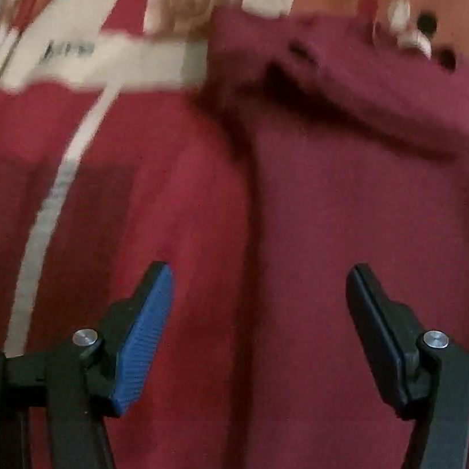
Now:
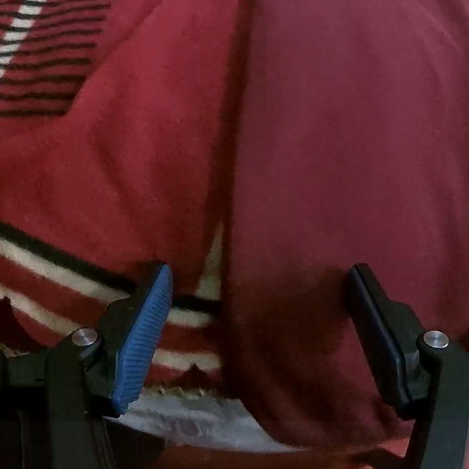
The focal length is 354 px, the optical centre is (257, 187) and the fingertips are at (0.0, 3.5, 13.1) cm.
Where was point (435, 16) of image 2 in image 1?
[453, 215]
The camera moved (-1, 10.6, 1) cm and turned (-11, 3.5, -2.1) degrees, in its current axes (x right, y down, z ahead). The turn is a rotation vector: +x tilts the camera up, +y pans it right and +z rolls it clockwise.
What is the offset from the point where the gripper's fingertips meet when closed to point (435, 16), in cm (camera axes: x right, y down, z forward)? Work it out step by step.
Match in image 1: (453, 215)
Lens distortion: too large to triangulate
Depth by eye ~ 19.7 cm
Right of the camera ~ 12.0 cm
Down from the camera ~ -11.5 cm
Offset = (right, down, depth) - fingertips = (12.0, -11.5, 19.7) - (0.0, 3.5, 13.1) = (12.0, -15.0, 6.6) cm
Is that point where the fingertips would close? no
